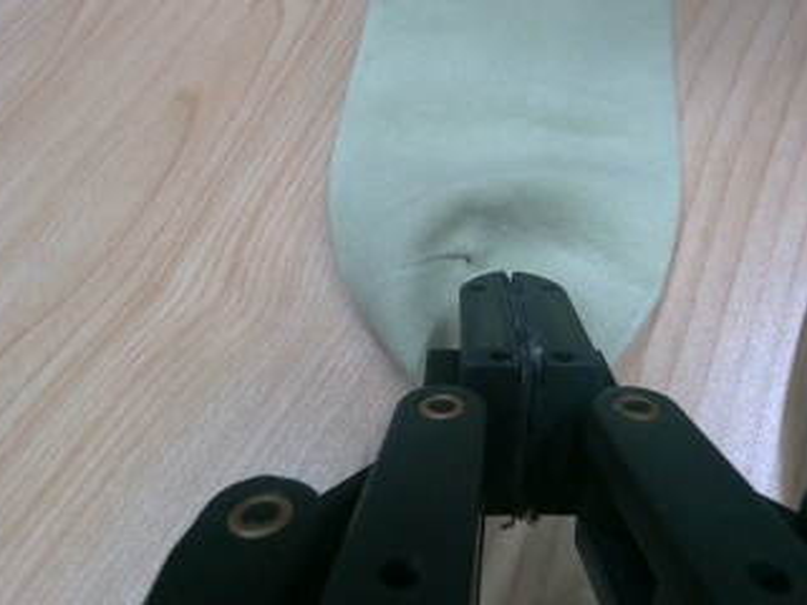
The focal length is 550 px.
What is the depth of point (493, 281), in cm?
10.0
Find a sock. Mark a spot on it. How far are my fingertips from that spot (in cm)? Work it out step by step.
Where the fingertips would meet: pixel (503, 339), depth ≈ 11.4 cm
Sock: pixel (505, 165), depth ≈ 11.4 cm
Forward = object depth − fingertip depth = 11.4 − 11.4 = 0.0 cm
Right of the fingertips ≈ 0.1 cm
Down from the fingertips ≈ -3.6 cm
Distance = √(forward² + right² + down²) = √(0.0² + 0.1² + (-3.6)²) = 3.6 cm
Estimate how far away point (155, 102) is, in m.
0.153
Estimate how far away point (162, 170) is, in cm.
14.3
